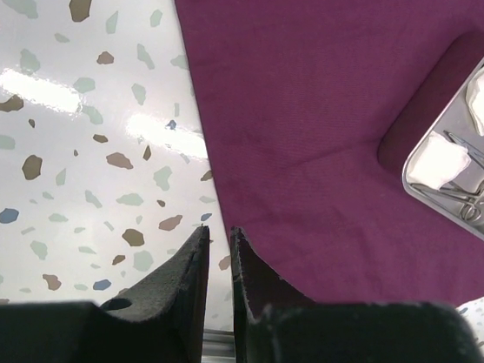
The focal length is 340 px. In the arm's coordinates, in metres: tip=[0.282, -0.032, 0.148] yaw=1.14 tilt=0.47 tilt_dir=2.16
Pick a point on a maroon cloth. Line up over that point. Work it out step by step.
Maroon cloth: at (309, 54)
Going straight down, the gripper lands at: (181, 133)
Gap right in the picture ≈ 0.103 m
Gap up in the picture ≈ 0.057 m
Picture right, in the arm's axes = (cos(yaw), sin(yaw)) = (cos(1.14), sin(1.14)) = (0.418, 0.909)
Picture up, in the arm's axes = (-sin(yaw), cos(yaw)) = (-0.909, 0.418)
Move = gap right · picture right + gap up · picture up = 0.103 · (0.418, 0.909) + 0.057 · (-0.909, 0.418) = (-0.009, 0.117) m
New position = tip + move = (0.282, -0.032) + (-0.009, 0.117) = (0.273, 0.085) m
Length of the move = √((-0.009)² + 0.117²) = 0.117 m
Already lined up (within 0.02 m)? 0.117 ≥ 0.02, so no
